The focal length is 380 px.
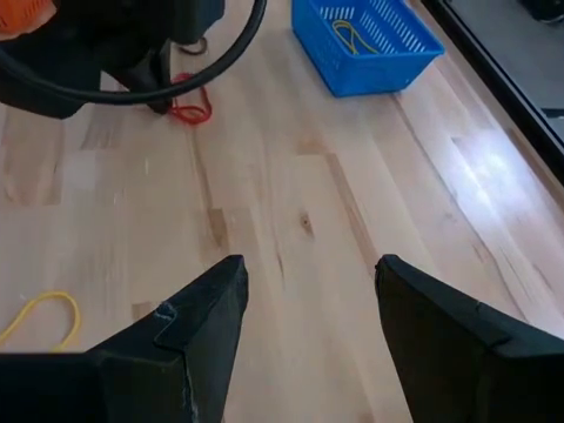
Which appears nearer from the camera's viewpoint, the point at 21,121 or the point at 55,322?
the point at 55,322

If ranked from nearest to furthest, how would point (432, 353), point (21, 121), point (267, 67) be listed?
point (432, 353) → point (21, 121) → point (267, 67)

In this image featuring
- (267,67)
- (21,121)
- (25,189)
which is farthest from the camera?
(267,67)

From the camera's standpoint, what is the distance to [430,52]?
360 millimetres

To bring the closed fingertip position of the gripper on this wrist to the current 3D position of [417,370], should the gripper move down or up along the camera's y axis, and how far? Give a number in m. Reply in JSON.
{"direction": "down", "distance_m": 0.017}

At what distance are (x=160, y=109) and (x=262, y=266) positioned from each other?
164mm

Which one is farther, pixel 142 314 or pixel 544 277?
pixel 544 277

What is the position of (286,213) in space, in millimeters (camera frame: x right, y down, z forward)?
(3, 1, 295)

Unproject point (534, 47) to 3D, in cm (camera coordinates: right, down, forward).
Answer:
(158.5, -103.1, 237.7)

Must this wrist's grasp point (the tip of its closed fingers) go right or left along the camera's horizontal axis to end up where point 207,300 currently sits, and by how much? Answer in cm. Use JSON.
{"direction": "left", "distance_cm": 2.5}

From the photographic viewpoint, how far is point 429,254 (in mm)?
300

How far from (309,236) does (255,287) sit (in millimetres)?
58

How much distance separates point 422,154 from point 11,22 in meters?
0.390

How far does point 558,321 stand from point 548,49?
9.173ft

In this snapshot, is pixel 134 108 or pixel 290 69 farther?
pixel 290 69

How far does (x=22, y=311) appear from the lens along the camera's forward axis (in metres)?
0.221

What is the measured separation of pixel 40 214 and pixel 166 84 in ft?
0.448

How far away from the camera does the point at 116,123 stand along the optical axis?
311 millimetres

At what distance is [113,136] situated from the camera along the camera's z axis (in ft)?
0.997

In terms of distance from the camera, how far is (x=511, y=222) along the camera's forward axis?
33.7 cm

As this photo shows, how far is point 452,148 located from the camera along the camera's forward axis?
1.235ft

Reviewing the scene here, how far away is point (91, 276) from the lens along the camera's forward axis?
24.0 cm

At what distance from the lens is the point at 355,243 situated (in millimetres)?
292

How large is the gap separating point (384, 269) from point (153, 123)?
272 millimetres

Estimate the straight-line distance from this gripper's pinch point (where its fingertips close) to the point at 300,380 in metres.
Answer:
0.147

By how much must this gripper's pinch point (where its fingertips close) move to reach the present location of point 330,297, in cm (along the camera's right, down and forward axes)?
(2.3, 4.2, 15.4)

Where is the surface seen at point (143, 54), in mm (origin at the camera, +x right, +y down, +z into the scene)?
(-93, -106, 257)
